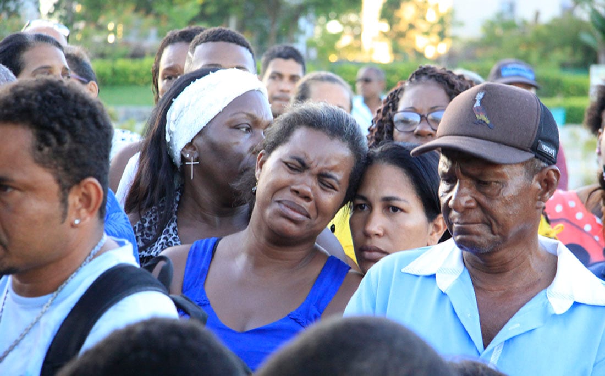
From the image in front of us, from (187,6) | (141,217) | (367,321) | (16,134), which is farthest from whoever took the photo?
(187,6)

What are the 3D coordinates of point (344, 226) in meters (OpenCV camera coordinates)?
(0.23, 0.22, 3.81)

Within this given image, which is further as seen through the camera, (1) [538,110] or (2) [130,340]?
(1) [538,110]

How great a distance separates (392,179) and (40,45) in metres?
2.51

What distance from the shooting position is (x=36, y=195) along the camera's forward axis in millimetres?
1871

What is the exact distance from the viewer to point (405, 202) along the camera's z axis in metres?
3.16

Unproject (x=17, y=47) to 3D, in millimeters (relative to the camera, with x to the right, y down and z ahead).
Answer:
(-1787, -884, 4301)

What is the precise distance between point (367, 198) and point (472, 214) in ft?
2.72

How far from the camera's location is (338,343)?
3.35 ft

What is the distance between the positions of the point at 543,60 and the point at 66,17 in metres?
29.3

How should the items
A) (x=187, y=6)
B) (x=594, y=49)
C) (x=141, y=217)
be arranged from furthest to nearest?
(x=594, y=49) > (x=187, y=6) > (x=141, y=217)

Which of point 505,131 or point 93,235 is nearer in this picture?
point 93,235

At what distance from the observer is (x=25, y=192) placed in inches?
73.3

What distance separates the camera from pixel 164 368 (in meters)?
1.11

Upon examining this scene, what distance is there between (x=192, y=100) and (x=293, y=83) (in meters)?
4.33

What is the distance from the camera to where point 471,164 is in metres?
2.40

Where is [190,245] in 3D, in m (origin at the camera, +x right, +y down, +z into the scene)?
(-0.50, 0.25, 3.04)

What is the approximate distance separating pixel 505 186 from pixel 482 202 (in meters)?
0.09

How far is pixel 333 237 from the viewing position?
3.41 meters

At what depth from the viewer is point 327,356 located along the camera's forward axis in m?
1.00

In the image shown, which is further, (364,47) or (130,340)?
(364,47)

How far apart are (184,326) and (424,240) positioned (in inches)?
86.6

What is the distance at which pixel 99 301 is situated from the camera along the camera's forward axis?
69.6 inches
